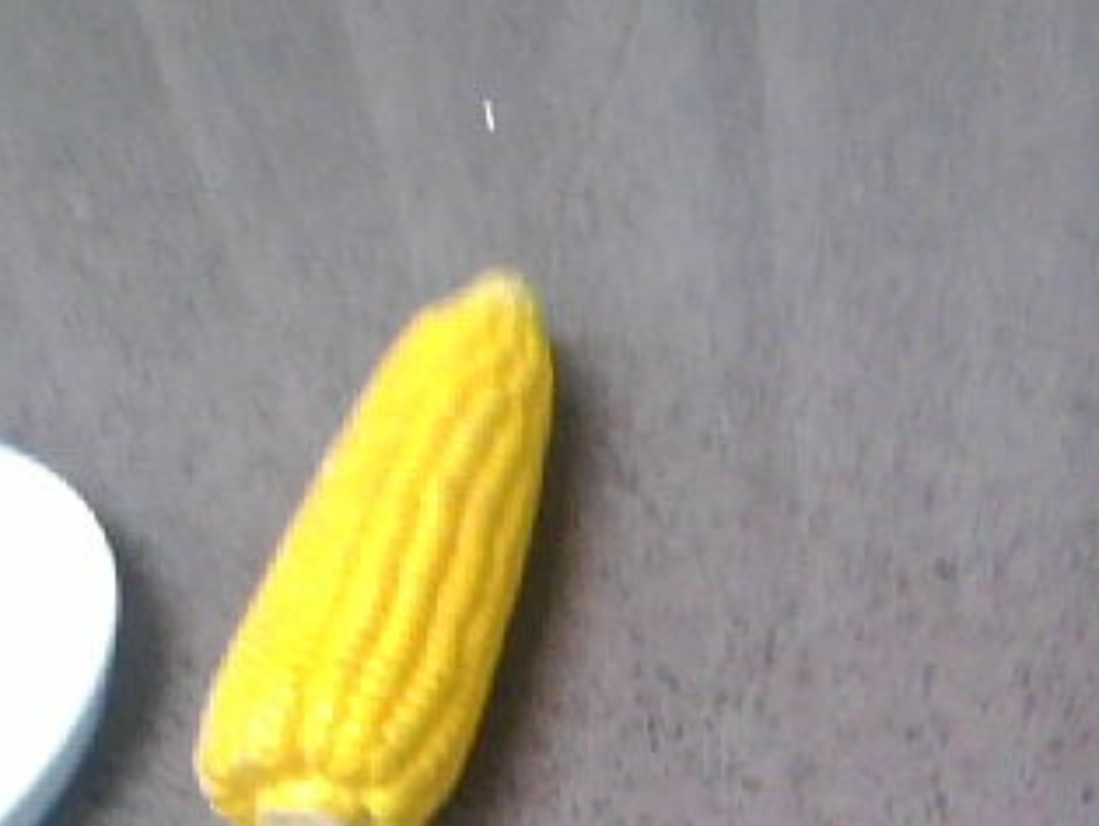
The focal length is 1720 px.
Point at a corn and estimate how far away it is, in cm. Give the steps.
Position in the image: (362, 659)
Opposite edges: (295, 516), (507, 617)
Apparent size = sqrt((507 - 295)**2 + (617 - 516)**2) = 235 px
True size ~ 5.0 cm
Depth = focal length * true size / apparent size = 1720 * 5.0 / 235 = 36.6 cm
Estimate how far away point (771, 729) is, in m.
0.374
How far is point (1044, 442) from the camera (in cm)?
43.8
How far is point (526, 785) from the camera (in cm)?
36.6
